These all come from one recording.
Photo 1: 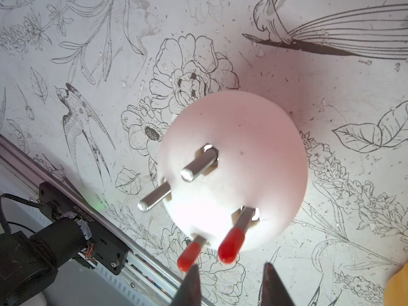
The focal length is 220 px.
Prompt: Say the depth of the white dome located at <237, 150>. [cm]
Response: 12.7 cm.

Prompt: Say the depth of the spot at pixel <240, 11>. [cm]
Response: 19.9 cm.

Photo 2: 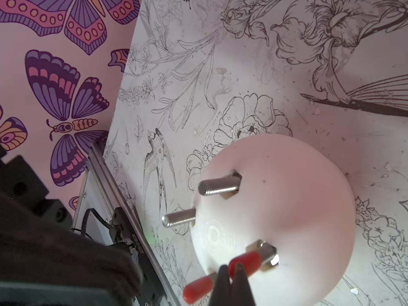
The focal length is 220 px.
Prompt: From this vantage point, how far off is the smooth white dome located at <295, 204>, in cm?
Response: 11.4 cm.

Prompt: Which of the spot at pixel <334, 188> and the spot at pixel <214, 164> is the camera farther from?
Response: The spot at pixel <214, 164>.

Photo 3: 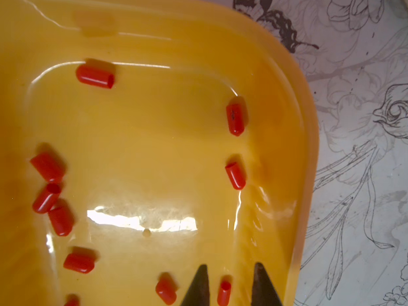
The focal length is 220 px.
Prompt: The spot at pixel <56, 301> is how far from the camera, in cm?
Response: 17.8 cm.

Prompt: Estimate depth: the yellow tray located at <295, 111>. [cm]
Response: 8.1 cm.

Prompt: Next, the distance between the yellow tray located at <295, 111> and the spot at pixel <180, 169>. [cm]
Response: 9.1 cm.

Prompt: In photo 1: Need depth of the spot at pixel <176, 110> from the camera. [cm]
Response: 26.4 cm.

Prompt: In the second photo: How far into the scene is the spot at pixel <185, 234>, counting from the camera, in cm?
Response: 33.9 cm.

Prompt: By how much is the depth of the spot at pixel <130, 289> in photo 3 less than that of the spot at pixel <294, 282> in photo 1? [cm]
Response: 8.4 cm.

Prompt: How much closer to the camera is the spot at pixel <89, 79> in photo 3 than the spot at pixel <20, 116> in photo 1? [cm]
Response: 28.2 cm.

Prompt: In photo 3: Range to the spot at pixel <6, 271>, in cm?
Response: 14.5 cm.

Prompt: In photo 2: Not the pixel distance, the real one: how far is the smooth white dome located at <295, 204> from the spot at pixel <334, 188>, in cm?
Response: 3.0 cm.

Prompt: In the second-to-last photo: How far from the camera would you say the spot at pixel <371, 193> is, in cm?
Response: 16.5 cm.

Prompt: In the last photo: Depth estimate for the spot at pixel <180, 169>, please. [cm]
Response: 15.3 cm.

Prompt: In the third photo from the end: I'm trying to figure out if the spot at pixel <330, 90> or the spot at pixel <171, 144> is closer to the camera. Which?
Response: The spot at pixel <171, 144>.

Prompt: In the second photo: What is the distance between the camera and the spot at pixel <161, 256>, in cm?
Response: 38.5 cm.

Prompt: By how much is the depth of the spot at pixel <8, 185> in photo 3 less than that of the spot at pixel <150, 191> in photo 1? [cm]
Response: 18.5 cm.

